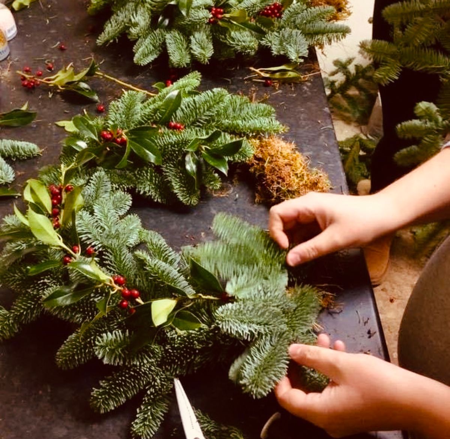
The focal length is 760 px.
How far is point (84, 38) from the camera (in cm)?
138.0
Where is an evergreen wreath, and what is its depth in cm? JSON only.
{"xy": [167, 140], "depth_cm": 109.3}
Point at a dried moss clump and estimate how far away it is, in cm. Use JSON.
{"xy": [283, 172], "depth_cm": 111.1}
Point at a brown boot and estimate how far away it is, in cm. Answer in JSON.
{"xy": [378, 258], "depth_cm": 165.3}
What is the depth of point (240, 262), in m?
0.97
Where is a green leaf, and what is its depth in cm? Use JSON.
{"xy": [65, 296], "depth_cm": 93.0}
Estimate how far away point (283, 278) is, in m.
0.97
